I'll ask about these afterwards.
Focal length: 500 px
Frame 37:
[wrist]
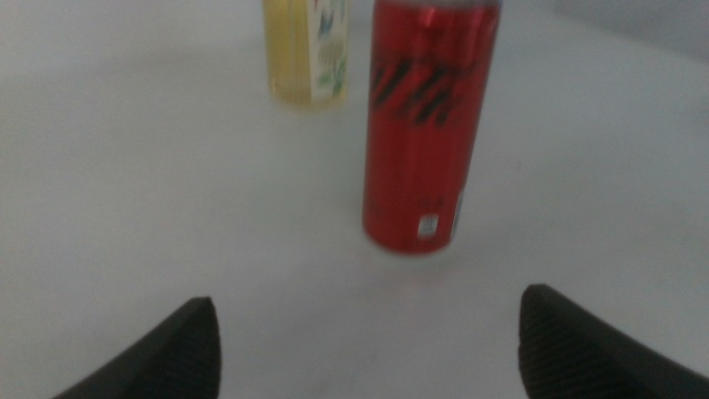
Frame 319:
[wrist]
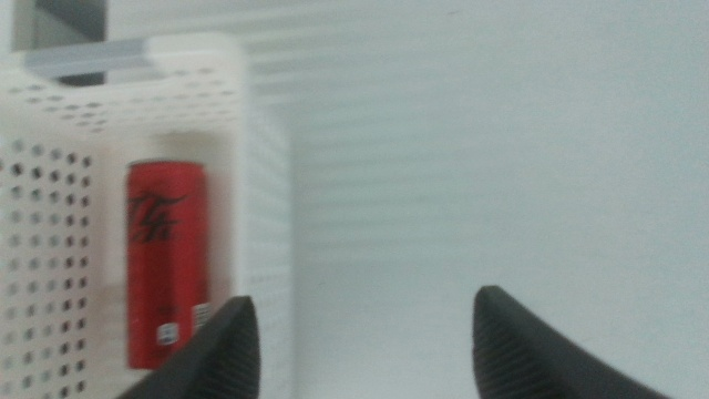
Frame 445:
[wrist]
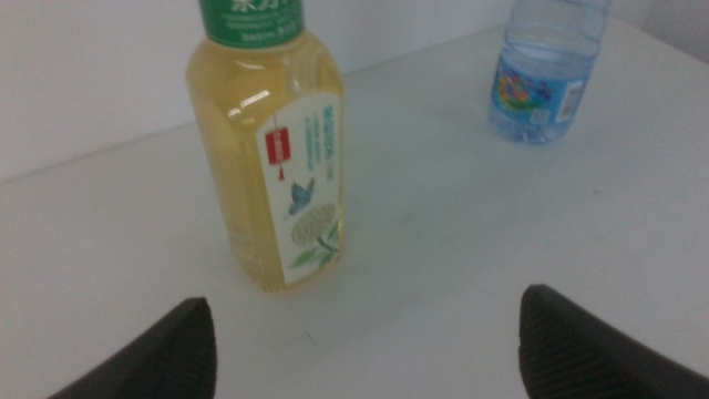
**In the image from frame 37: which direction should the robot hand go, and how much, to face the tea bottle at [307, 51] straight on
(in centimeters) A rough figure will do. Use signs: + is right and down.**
-4, -4

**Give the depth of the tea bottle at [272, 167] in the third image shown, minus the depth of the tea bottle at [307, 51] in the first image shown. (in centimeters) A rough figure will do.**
-18

